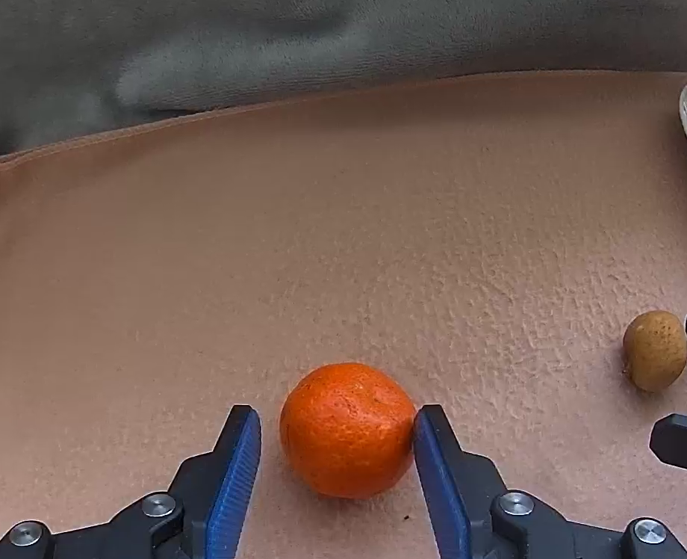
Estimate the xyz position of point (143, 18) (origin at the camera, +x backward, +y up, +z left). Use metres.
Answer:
(-0.167, 0.117, 0.088)

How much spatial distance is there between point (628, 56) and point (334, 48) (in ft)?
0.571

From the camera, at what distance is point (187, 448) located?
139 mm

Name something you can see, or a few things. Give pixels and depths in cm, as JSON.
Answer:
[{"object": "peach blanket", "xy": [123, 267], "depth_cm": 17.3}, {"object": "small mandarin", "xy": [347, 429], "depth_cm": 11.4}]

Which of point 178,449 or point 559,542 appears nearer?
point 559,542

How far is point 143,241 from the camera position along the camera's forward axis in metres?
0.179

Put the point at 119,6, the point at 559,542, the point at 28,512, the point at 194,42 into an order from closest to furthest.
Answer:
the point at 559,542 < the point at 28,512 < the point at 119,6 < the point at 194,42

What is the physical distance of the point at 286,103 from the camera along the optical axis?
20.7 cm

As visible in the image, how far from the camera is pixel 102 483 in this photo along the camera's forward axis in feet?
0.427

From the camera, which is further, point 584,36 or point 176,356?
point 584,36

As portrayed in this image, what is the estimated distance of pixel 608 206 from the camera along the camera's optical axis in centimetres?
19.1

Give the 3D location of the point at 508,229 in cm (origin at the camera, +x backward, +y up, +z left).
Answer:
(-18.3, 2.1, -6.9)

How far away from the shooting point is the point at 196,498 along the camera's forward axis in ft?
0.254

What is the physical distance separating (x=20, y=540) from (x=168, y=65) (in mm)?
198

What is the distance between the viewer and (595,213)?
189 mm

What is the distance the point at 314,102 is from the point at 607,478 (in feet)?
0.667

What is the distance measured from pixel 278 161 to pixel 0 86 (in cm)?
14.8

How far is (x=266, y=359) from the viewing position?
15.5 cm
